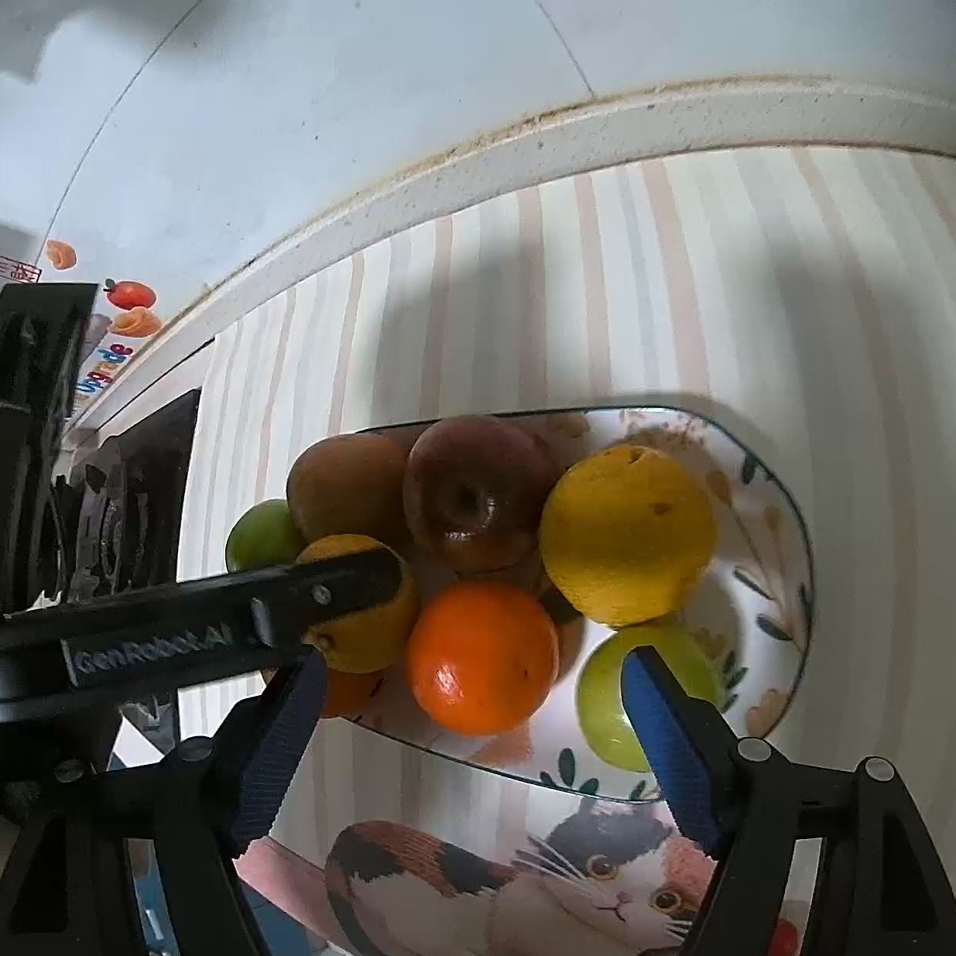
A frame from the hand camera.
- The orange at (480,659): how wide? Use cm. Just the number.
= 5.6
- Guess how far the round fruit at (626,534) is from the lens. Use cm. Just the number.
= 13.9
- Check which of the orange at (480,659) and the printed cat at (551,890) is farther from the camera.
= printed cat
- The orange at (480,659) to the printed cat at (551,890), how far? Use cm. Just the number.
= 15.0
